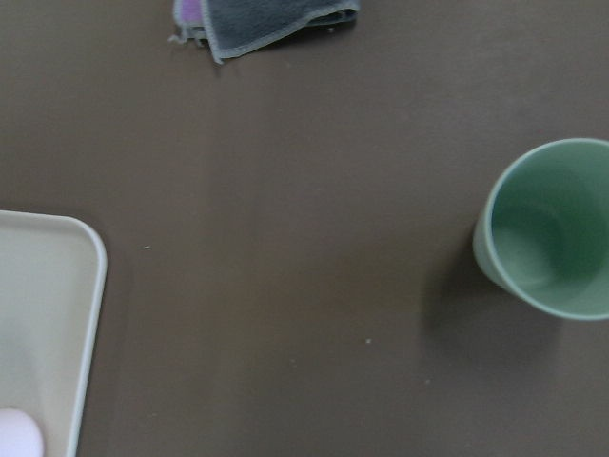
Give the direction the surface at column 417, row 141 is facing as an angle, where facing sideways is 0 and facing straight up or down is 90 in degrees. 90 degrees.
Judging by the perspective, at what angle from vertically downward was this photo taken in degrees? 13 degrees.
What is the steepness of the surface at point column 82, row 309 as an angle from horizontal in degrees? 2 degrees.
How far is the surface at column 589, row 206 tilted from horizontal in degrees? 76 degrees.
